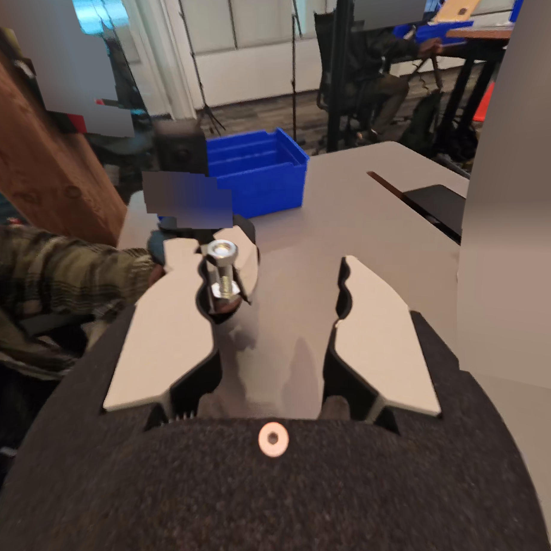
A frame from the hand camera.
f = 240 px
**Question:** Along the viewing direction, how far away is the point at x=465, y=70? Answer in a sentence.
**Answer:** In this image, the depth of the point at x=465, y=70 is roughly 180.7 centimetres.

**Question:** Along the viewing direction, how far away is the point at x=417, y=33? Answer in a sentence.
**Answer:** In this image, the depth of the point at x=417, y=33 is roughly 172.8 centimetres.

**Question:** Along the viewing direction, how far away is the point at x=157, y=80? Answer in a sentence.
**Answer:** In this image, the depth of the point at x=157, y=80 is roughly 366.2 centimetres.

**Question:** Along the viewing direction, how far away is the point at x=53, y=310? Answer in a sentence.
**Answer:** In this image, the depth of the point at x=53, y=310 is roughly 35.0 centimetres.

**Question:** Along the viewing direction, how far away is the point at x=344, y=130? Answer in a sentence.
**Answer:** In this image, the depth of the point at x=344, y=130 is roughly 261.0 centimetres.

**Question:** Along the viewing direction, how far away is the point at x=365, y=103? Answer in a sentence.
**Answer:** In this image, the depth of the point at x=365, y=103 is roughly 203.7 centimetres.

